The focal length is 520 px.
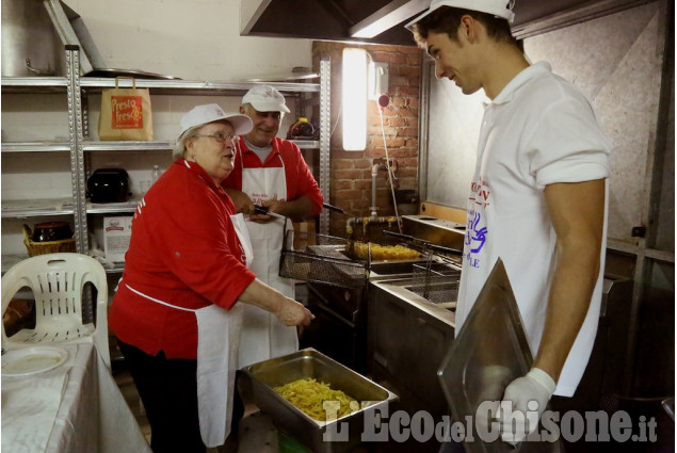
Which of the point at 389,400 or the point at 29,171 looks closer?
the point at 389,400

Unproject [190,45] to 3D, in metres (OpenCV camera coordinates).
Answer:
(-1.19, -1.45, 4.19)

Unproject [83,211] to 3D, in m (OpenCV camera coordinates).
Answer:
(-1.84, -0.11, 3.78)

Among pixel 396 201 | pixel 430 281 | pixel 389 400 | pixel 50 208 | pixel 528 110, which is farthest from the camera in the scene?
pixel 396 201

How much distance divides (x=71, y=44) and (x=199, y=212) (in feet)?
7.59

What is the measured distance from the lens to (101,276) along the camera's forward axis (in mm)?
2727

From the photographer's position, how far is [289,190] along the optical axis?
3.38m

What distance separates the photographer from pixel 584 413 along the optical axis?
85.2 inches

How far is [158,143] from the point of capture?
3.82 metres

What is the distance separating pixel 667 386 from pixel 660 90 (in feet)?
4.32

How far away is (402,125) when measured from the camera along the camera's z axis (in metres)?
4.57

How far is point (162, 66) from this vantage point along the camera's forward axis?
4.15 metres

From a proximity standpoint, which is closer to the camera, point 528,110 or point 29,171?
point 528,110

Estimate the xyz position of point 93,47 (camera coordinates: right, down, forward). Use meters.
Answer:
(-1.80, -1.32, 3.85)

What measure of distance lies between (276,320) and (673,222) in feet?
7.05

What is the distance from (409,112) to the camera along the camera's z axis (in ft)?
15.0

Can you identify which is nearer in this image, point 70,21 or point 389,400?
point 389,400

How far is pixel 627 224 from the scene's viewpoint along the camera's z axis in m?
2.51

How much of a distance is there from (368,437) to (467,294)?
1.27 metres

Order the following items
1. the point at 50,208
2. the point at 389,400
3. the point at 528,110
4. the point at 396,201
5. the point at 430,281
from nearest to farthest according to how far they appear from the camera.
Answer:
the point at 528,110 → the point at 389,400 → the point at 430,281 → the point at 50,208 → the point at 396,201

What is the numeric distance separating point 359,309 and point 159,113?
7.93 ft

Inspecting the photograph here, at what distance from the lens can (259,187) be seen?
3.23 meters

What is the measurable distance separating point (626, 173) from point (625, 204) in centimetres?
15
